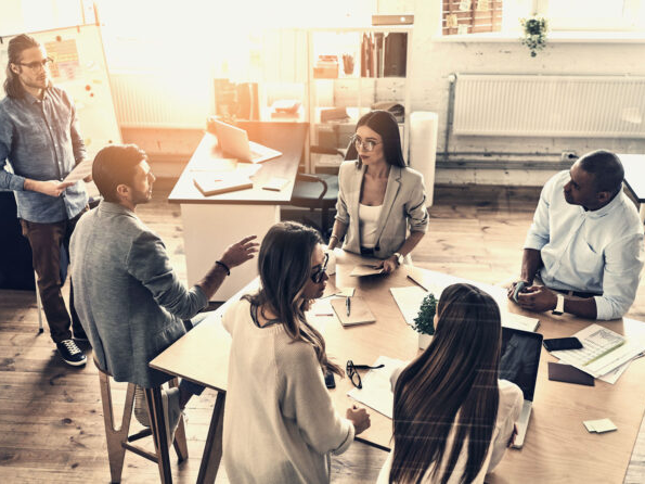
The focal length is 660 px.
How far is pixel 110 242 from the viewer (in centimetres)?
230

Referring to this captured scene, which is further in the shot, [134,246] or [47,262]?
[47,262]

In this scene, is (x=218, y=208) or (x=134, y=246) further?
(x=218, y=208)

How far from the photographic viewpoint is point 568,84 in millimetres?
5701

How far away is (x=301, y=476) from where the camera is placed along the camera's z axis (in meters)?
1.80

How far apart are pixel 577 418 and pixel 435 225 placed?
11.0 ft

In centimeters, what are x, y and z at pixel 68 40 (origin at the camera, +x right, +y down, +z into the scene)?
(-173, -137, 448)

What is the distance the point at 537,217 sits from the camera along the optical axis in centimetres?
315

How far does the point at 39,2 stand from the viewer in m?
5.63

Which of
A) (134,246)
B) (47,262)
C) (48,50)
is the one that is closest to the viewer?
(134,246)

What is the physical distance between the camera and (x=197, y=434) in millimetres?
3199

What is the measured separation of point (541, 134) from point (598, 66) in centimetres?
72

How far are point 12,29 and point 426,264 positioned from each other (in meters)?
3.90

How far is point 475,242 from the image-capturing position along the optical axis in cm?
511

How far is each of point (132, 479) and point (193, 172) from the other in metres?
1.98

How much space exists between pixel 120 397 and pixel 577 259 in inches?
93.0

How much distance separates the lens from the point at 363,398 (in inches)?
85.9

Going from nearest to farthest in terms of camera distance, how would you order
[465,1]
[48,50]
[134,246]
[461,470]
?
[461,470], [134,246], [48,50], [465,1]

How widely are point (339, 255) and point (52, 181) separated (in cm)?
155

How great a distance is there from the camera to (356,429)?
6.55 ft

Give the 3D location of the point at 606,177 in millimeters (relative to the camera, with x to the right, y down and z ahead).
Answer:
(1134, -258, 2665)

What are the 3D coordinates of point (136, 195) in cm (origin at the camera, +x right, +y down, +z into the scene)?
(-68, -17, 241)
